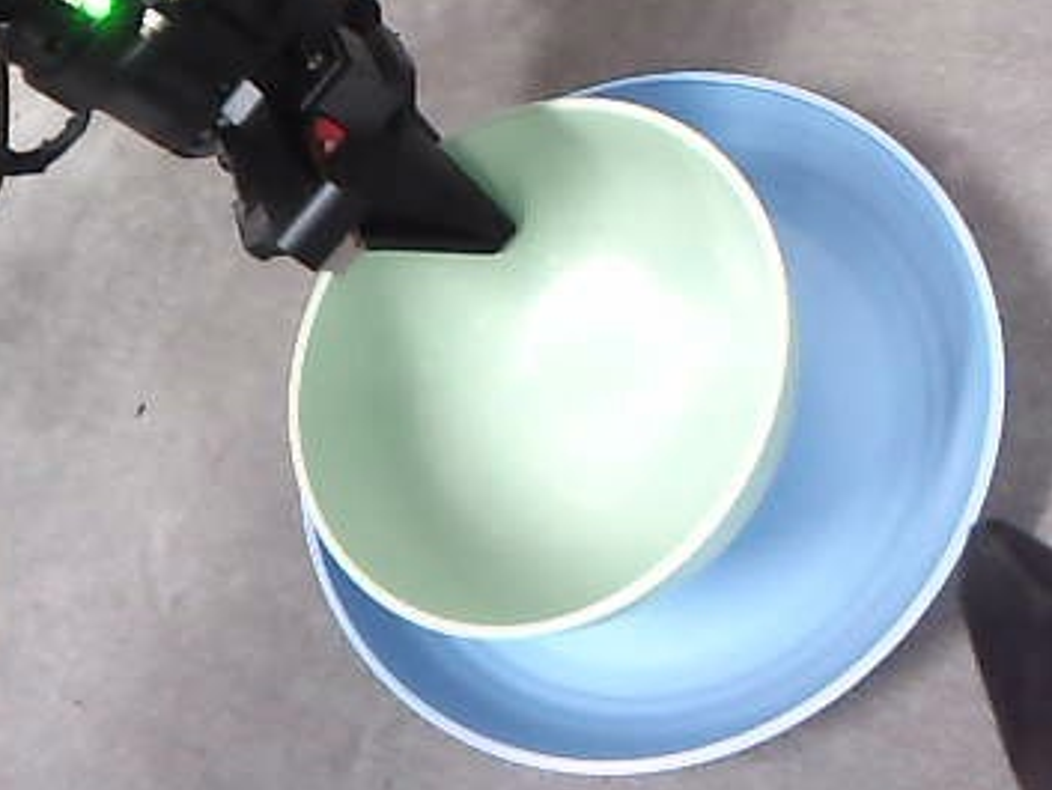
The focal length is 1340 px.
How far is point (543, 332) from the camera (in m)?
0.391
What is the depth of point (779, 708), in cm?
31.1
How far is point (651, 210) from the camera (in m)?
0.367
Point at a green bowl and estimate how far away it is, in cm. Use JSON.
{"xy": [540, 427], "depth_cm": 38.0}
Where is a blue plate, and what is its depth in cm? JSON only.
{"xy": [764, 636], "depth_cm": 33.3}
